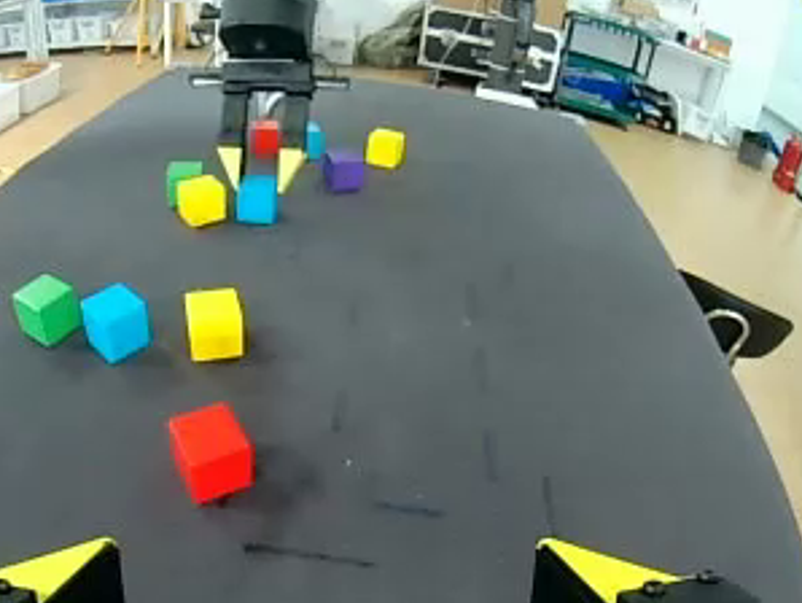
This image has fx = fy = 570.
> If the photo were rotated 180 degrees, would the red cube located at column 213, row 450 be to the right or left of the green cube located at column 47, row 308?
Left
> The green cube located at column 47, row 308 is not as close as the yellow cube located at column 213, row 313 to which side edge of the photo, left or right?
Right
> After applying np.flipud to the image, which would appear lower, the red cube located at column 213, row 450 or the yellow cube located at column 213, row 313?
The yellow cube
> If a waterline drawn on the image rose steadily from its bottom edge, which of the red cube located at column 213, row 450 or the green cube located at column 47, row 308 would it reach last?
The green cube
